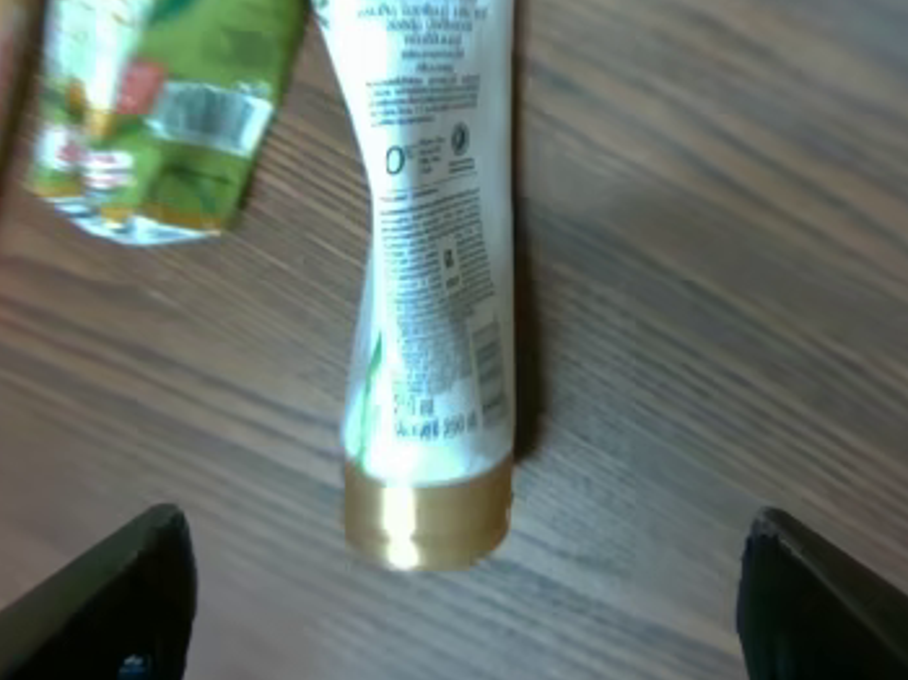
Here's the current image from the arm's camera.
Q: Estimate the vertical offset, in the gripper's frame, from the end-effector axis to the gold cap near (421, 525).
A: down 79 mm
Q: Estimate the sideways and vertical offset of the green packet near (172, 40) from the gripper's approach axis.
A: left 74 mm, then up 30 mm
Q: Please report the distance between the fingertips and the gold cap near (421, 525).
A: 120 mm
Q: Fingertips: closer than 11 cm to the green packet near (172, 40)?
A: no
